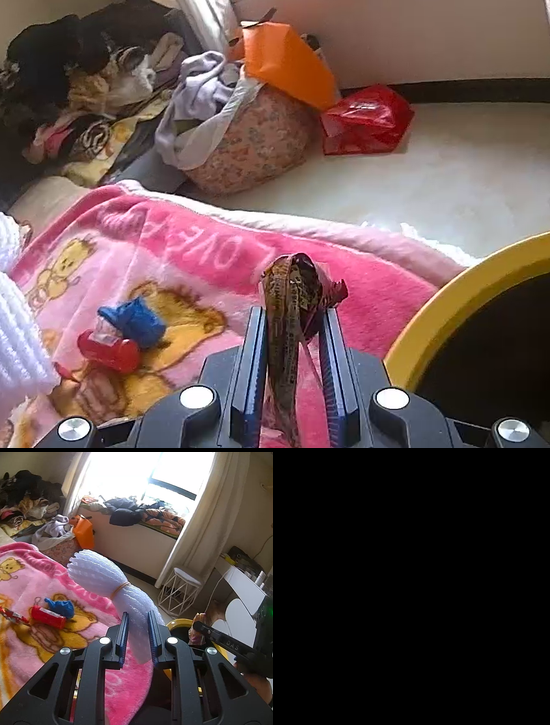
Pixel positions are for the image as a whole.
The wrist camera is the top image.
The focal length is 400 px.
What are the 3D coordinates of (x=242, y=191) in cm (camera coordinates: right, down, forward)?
(-13.3, -13.0, 159.2)

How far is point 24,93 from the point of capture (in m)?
1.454

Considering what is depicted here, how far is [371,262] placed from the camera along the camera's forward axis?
1.073 ft

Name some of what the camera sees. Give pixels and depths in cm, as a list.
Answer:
- red bag (365, 120): 137.2 cm
- orange bag (290, 61): 140.1 cm
- brown snack wrapper (293, 309): 10.8 cm

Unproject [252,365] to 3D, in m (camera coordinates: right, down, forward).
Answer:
(-0.006, 0.034, 0.093)

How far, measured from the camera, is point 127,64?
1.583 meters

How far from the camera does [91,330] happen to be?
1.432 feet

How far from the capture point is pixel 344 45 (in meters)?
1.495

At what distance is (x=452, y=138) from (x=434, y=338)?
118.3 centimetres

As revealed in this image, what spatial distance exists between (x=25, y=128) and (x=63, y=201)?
2.258ft

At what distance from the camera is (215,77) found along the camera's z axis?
4.804ft

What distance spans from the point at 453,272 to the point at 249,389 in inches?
10.60

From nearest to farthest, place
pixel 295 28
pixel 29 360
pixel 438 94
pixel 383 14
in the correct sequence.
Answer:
pixel 29 360 < pixel 383 14 < pixel 438 94 < pixel 295 28

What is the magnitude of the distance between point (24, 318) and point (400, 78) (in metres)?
1.575

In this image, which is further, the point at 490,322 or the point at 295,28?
the point at 295,28

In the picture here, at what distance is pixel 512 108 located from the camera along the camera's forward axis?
1.185 metres

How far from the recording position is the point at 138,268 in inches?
18.32

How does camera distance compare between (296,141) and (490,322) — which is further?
(296,141)
